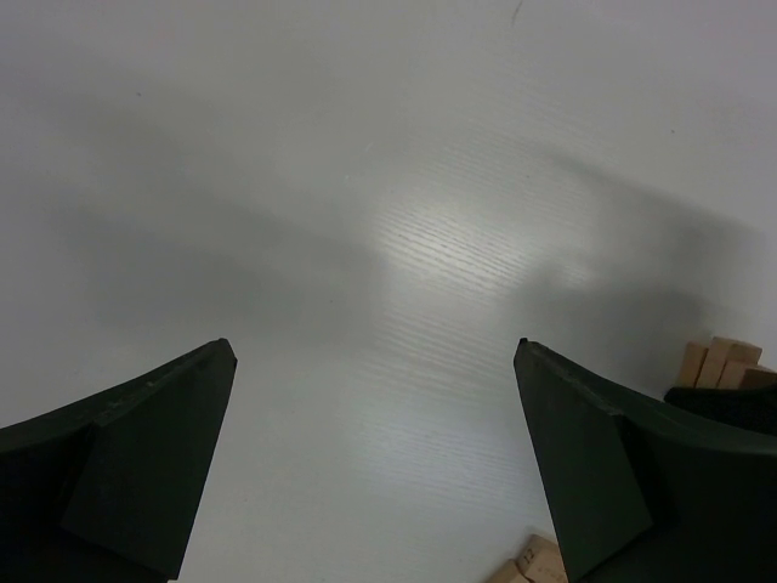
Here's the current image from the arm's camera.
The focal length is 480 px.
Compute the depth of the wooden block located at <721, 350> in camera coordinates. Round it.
30 centimetres
